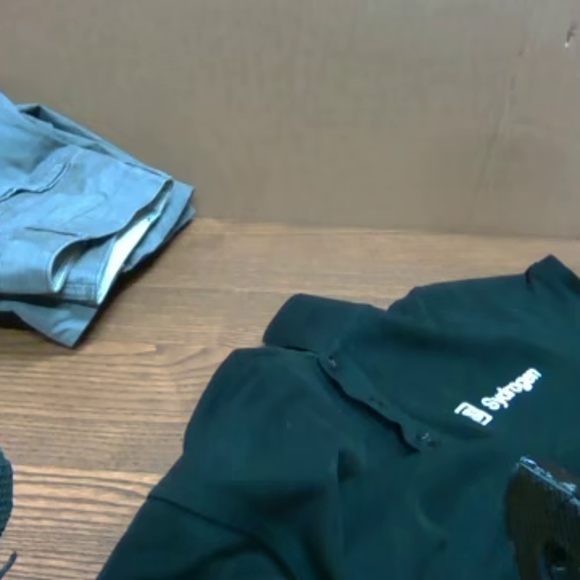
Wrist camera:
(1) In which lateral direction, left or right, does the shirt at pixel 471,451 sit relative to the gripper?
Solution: Right.
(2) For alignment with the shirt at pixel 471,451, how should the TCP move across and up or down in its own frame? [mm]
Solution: Right by 124 millimeters, down by 149 millimeters.
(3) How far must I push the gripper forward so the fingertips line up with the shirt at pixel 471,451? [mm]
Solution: 165 millimeters.
